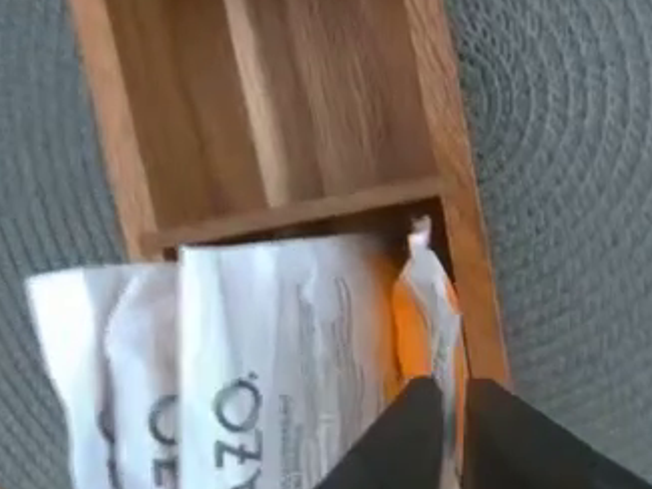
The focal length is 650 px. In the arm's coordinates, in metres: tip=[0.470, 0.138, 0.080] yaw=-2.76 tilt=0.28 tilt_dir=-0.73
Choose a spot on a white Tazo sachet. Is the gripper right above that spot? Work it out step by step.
White Tazo sachet: at (289, 381)
Going straight down, the gripper lands at: (460, 365)
Error right in the picture ≈ -0.033 m
Error up in the picture ≈ -0.001 m
Picture right, in the arm's axes = (cos(yaw), sin(yaw)) = (cos(-2.76), sin(-2.76)) = (-0.928, -0.372)
Picture up, in the arm's axes = (-sin(yaw), cos(yaw)) = (0.372, -0.928)
Move = error right * picture right + error up * picture up = -0.033 * (-0.928, -0.372) + (-0.001) * (0.372, -0.928) = (0.030, 0.013) m
New position = tip + move = (0.470, 0.138) + (0.030, 0.013) = (0.500, 0.151) m
Distance to move = sqrt(0.030^2 + 0.013^2) = 0.033 m
Lined up (within 0.02 m)? 0.033 >= 0.02, so no
